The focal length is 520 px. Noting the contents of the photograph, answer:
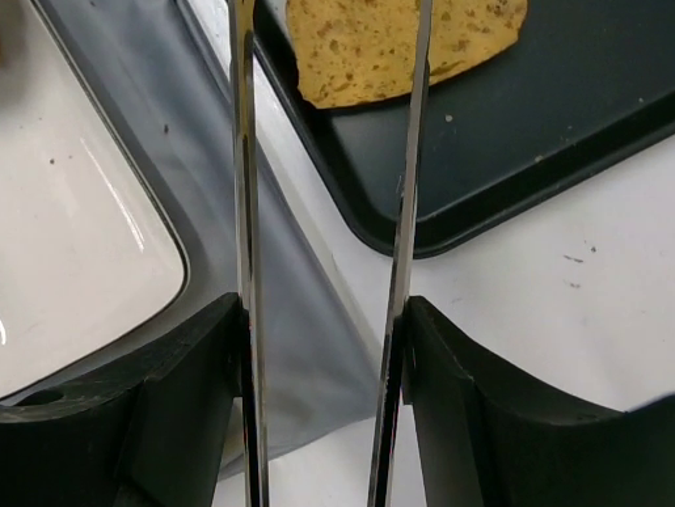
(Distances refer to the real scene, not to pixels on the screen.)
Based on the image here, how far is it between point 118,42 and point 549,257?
25.3 cm

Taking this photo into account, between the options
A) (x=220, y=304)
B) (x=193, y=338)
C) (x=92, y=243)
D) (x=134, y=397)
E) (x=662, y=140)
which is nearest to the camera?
(x=134, y=397)

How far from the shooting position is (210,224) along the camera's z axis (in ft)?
0.905

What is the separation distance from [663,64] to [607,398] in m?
0.182

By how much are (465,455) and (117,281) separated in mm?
236

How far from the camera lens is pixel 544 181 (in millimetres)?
252

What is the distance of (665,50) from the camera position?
0.254 m

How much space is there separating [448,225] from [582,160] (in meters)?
0.073

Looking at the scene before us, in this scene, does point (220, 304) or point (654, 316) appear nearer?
point (220, 304)

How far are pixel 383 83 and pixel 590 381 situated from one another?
200 mm

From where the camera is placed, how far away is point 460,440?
79 mm

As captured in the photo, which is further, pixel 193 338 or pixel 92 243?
pixel 92 243

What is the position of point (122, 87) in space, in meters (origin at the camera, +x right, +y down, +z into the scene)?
(-0.112, -0.086, 0.264)

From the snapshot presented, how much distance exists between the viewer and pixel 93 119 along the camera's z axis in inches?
10.10

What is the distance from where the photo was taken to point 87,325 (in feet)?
0.883

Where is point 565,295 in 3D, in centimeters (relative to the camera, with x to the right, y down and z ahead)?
(12.4, 2.3, 27.9)

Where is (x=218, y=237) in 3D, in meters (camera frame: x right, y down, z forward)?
(-0.064, -0.009, 0.277)

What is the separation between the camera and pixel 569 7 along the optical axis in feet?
0.829

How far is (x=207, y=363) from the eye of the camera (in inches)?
4.45

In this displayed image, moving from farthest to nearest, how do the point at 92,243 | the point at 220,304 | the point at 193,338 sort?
the point at 92,243 > the point at 220,304 > the point at 193,338

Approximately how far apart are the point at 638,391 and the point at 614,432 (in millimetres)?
294

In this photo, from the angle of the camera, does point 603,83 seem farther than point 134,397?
Yes

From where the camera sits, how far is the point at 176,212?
10.88 inches
